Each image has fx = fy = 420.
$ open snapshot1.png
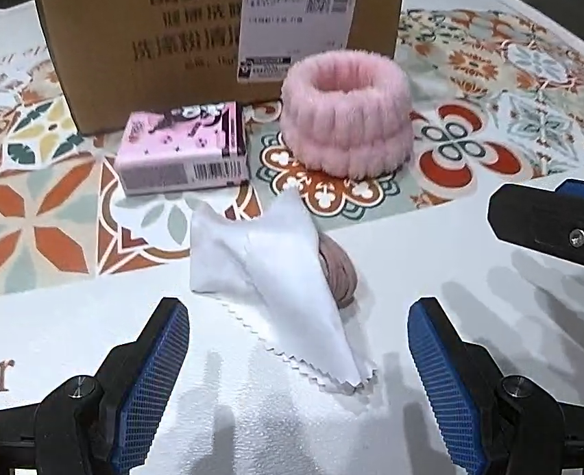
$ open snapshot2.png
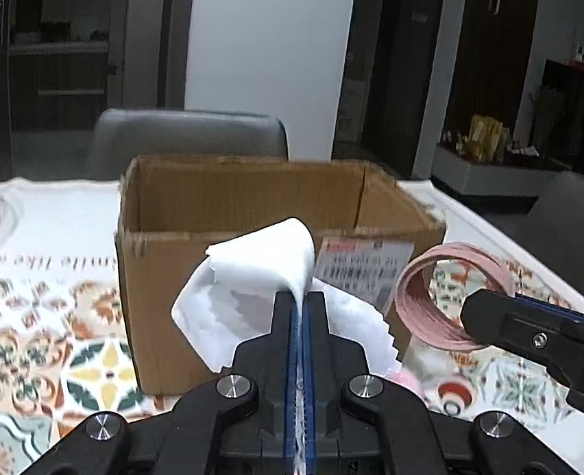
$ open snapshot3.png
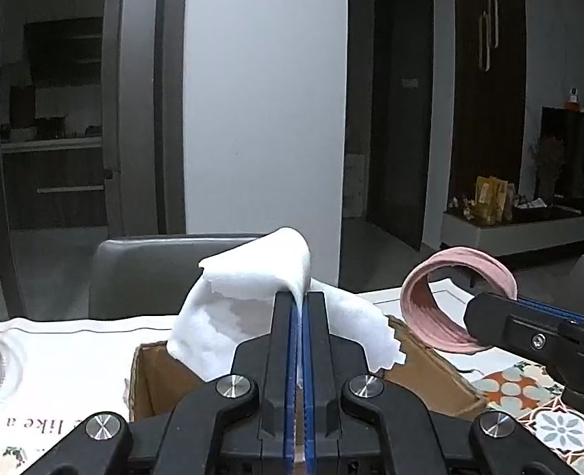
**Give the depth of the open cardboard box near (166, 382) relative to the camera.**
0.338 metres

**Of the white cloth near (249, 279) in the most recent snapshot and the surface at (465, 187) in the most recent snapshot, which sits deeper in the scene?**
the surface at (465, 187) in the most recent snapshot

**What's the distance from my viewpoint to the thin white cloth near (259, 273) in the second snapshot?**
0.130 metres

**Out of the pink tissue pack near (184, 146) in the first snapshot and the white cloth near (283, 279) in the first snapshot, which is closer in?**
the white cloth

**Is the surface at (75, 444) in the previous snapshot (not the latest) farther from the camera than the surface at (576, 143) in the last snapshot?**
no

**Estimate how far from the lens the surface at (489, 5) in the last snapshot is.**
2.239 metres

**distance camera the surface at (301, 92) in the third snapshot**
1.430 metres

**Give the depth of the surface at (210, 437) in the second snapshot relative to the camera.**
0.071 metres

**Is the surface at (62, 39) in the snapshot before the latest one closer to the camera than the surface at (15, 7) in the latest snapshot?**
no

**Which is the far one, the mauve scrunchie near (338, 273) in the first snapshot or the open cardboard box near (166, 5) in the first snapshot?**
the open cardboard box

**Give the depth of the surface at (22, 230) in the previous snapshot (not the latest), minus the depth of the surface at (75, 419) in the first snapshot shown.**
0.429 metres

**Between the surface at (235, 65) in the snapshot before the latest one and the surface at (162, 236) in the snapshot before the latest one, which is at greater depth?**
the surface at (235, 65) in the snapshot before the latest one

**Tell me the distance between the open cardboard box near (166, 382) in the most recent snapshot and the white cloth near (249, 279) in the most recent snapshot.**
0.257 metres

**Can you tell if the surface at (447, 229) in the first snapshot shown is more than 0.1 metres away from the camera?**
yes

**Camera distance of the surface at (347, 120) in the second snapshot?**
3.711 metres

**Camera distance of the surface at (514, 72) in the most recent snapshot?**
2.486 metres

